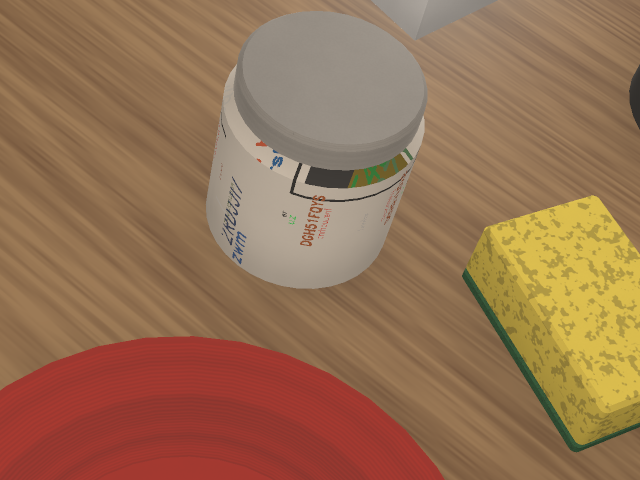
Query: Along the viewing direction, how far away is the jar near (x=314, y=148), in meters?
Result: 0.43 metres
Query: What's the depth to the sponge near (x=567, y=314), in meters?
Result: 0.48 metres
Query: If I'm looking through this camera, how far away is the surface at (x=608, y=319), in meters?
Result: 0.48 metres
Query: Let me know the depth of the surface at (x=356, y=13). Answer in meters.
Result: 0.63 metres
Query: What is the direct line distance between the surface at (x=399, y=219) and the jar near (x=314, y=148), in meters?
Result: 0.12 metres
Query: Compare the depth of the surface at (x=399, y=219) and the surface at (x=590, y=400). Which is farther?
Result: the surface at (x=399, y=219)
Query: Does the surface at (x=164, y=111) lie farther from the camera than the surface at (x=283, y=209)?
Result: yes
Query: From the camera, how far is the surface at (x=427, y=60), in meters?
Result: 0.61 metres
